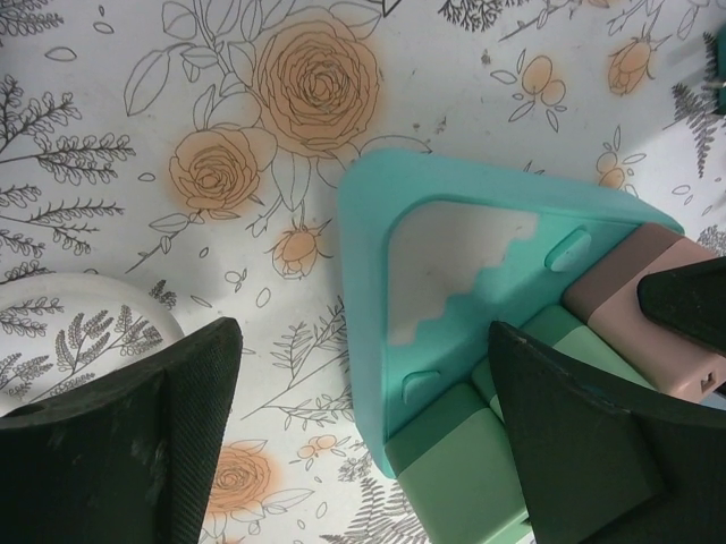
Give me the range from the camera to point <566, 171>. About 7.0in.
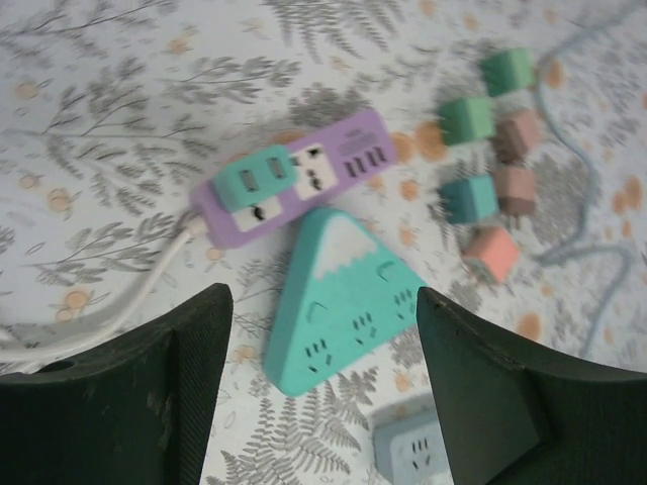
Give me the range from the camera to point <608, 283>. About 20.0in.
